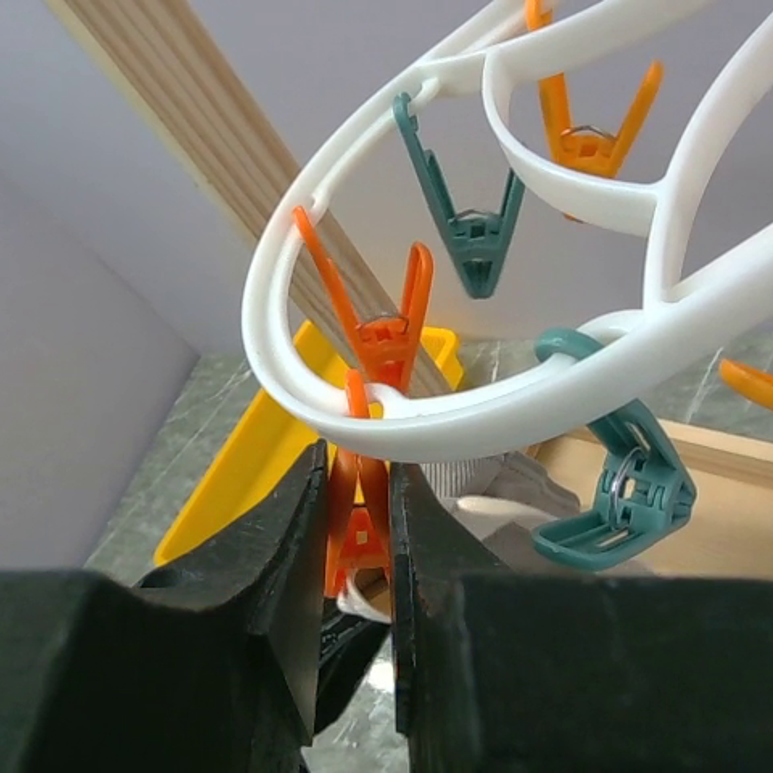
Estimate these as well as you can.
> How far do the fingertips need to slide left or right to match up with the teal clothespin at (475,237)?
1.3 inches right
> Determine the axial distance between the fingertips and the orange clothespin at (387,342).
2.2 inches
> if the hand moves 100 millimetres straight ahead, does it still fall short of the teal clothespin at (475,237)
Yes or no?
no
